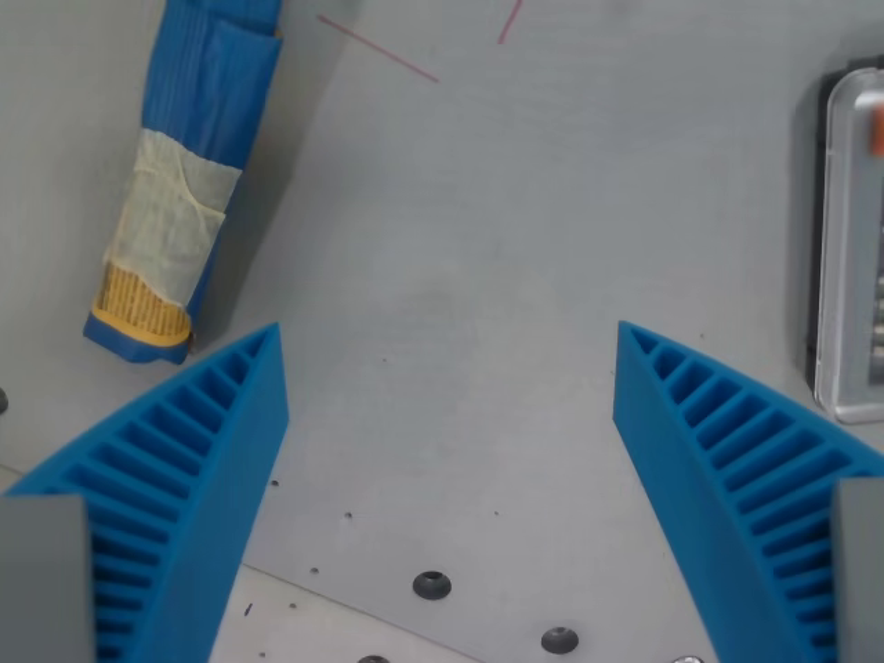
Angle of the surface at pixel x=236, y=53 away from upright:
80°
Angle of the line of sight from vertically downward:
26°
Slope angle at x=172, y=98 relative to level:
15°
